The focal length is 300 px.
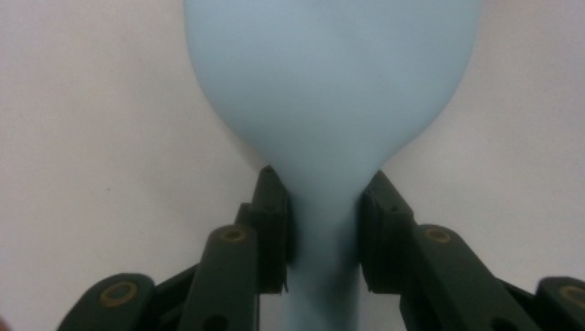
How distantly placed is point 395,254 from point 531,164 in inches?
3.06

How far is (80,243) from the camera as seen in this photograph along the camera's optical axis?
119mm

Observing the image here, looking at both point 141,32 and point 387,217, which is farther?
point 141,32

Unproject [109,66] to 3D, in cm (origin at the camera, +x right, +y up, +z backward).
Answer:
(-6.8, 3.7, -11.1)

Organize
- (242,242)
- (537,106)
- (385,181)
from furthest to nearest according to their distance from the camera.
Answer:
(537,106), (385,181), (242,242)

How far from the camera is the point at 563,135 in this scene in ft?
0.357

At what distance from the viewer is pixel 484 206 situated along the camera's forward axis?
0.113 m

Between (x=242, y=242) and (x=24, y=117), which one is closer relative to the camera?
(x=242, y=242)

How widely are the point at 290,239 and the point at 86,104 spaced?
9.4 centimetres

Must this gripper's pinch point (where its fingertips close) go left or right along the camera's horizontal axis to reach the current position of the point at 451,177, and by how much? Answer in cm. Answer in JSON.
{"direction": "right", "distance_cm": 5.1}

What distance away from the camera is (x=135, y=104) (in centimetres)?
11.2

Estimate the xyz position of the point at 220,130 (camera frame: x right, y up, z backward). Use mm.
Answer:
(-27, 13, -112)

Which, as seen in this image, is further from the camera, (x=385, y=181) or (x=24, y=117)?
(x=24, y=117)

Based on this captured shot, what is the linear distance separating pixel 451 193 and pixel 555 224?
41 mm

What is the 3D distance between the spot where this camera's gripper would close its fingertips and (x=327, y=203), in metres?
0.034

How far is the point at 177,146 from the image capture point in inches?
4.47

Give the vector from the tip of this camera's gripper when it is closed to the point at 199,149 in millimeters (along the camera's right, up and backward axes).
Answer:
(-44, 13, -1)

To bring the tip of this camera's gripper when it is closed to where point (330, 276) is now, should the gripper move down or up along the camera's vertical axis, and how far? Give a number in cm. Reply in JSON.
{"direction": "down", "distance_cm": 2.3}

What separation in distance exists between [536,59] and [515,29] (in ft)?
0.043

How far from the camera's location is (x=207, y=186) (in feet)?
0.377

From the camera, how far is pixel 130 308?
50mm

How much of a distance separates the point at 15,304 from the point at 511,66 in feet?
0.702

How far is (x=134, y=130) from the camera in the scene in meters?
0.113

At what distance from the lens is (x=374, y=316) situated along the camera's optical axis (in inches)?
4.33

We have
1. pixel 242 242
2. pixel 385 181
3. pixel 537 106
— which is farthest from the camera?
pixel 537 106

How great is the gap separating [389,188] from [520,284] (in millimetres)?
81

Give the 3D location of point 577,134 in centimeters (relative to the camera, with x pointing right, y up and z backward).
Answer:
(10.4, 1.1, -10.9)
